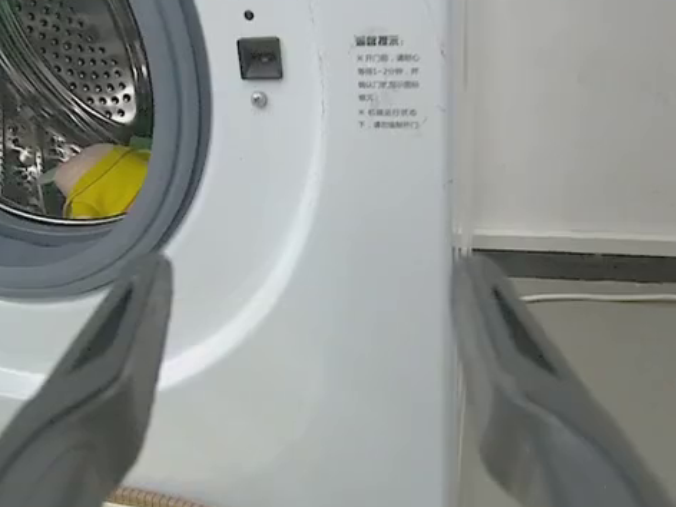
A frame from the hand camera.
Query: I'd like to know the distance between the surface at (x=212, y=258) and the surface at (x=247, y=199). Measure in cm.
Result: Approximately 5.1 cm.
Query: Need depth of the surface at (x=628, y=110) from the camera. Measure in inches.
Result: Approximately 33.6 in.
